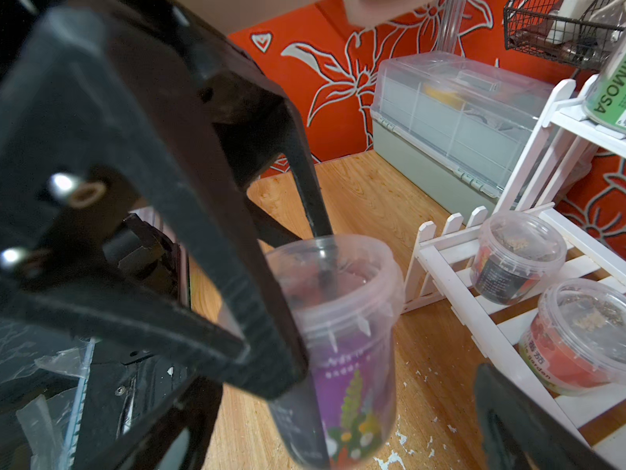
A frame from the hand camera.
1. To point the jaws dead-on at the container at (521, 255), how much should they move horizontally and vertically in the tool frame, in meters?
right 0.156 meters and down 0.037 meters
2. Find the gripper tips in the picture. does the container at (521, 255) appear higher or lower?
higher
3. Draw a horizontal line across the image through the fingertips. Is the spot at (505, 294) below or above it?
above
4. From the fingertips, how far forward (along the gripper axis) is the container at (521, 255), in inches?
5.5 inches
